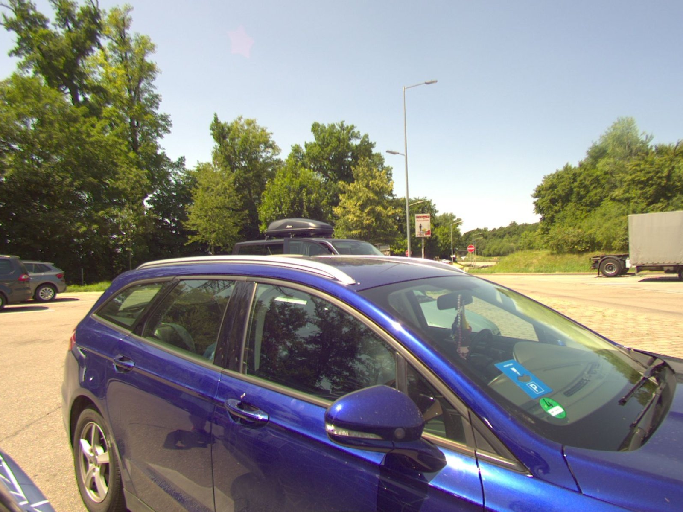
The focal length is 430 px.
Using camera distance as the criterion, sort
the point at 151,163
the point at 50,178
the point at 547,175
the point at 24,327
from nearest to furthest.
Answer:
the point at 24,327 < the point at 50,178 < the point at 151,163 < the point at 547,175

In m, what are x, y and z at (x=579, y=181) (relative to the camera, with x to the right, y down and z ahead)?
(25.15, -7.62, 44.79)

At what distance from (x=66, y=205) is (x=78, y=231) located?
13.9ft

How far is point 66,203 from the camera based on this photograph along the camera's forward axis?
27.3m

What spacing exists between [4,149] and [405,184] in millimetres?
24212

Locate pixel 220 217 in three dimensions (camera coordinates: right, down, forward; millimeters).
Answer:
(-9081, -2803, 32086)

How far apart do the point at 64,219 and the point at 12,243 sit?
11.1 ft

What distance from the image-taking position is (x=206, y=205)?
1219 inches

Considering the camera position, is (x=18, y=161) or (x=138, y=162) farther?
(x=138, y=162)

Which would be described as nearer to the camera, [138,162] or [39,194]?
[39,194]

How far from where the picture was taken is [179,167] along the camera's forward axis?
43100 millimetres

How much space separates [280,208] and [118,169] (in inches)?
470

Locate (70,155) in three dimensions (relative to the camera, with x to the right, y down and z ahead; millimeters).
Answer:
(-18945, -6807, 29829)

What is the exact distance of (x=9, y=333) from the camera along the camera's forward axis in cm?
904

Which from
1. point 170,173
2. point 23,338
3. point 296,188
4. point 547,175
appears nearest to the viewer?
point 23,338

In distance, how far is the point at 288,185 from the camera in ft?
116

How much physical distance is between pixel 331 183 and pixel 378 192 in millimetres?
50559

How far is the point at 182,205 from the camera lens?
39.5 meters

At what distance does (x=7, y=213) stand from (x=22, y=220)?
168 cm

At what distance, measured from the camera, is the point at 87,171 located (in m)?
27.1

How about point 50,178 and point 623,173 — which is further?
point 623,173

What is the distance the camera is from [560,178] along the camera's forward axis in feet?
154

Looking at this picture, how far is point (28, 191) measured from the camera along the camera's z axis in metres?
25.5
